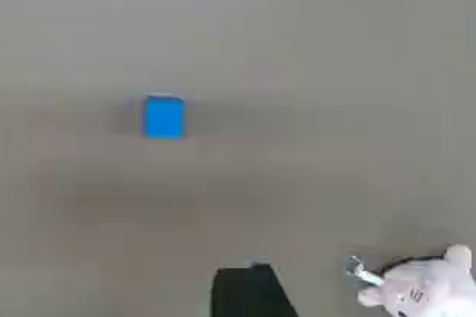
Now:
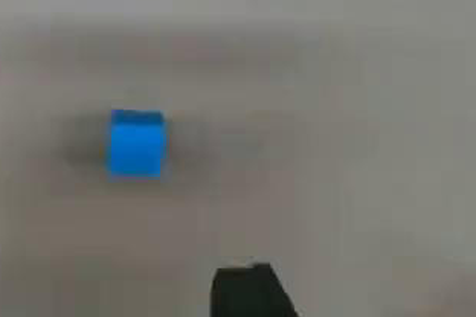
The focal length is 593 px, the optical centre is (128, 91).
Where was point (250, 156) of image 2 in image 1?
[242, 125]
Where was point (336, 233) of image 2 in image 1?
[307, 181]
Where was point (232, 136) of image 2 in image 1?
[229, 111]
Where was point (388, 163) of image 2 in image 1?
[340, 128]
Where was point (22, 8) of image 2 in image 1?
[83, 27]
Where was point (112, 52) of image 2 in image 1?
[144, 55]
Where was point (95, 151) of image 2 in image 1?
[134, 125]
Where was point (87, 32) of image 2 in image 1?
[127, 42]
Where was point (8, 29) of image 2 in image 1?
[74, 42]
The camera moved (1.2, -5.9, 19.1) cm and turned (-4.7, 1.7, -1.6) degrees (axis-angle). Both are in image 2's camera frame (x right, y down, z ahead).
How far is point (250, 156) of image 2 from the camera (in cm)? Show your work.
Same point in image 1: (242, 125)
Lens distortion: small
Without the rotation = (242, 125) rotated by (4.7, -1.7, 1.6) degrees = (223, 79)
Parallax in y = 79 - 156 = -77 px
Pixels from centre = 79 - 91 = -12 px
Depth = (focal length · move down - pixels from centre · move ahead) / parallax = (593 · (-5.9) - (-12) · 19.1) / (-77) = (-3498.7 - (-229.2)) / (-77) = -3269.5 / (-77) = 42.5 cm
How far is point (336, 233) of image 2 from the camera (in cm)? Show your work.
Same point in image 1: (307, 181)
Lens distortion: small
Without the rotation = (307, 181) rotated by (4.7, -1.7, 1.6) degrees = (285, 136)
Parallax in y = 136 - 233 = -97 px
Pixels from centre = 136 - 91 = 45 px
Depth = (focal length · move down - pixels from centre · move ahead) / parallax = (593 · (-5.9) - 45 · 19.1) / (-97) = (-3498.7 - 859.5) / (-97) = -4358.2 / (-97) = 44.9 cm
